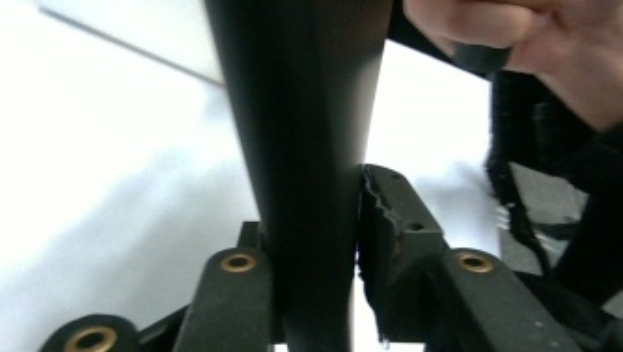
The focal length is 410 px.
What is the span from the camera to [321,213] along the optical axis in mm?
69

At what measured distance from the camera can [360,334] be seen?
206 mm

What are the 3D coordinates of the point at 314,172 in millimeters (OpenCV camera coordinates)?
(0, -1, 65)

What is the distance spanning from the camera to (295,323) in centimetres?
8.1

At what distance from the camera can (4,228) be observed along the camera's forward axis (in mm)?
191

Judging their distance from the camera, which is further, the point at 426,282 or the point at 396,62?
the point at 396,62

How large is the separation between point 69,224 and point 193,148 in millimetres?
92

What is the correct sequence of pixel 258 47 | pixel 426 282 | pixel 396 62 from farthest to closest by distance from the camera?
pixel 396 62 > pixel 426 282 > pixel 258 47

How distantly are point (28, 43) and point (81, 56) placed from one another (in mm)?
39

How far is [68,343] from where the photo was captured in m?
0.055

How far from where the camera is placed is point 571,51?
0.188 m

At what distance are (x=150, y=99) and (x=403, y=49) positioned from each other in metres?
0.327

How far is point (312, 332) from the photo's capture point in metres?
0.082

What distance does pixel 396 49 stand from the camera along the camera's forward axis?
19.53 inches

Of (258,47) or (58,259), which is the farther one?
(58,259)

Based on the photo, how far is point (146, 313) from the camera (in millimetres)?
181

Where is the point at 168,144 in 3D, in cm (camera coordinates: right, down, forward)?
(-9.5, -2.1, 26.7)

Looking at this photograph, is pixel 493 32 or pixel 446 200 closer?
pixel 493 32

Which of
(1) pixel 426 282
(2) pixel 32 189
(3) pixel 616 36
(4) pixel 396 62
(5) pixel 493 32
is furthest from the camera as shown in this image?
(4) pixel 396 62

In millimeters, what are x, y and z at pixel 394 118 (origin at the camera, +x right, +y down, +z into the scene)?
(75, -52, 374)

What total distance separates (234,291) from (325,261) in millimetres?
18

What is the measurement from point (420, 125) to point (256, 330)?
1.128 ft
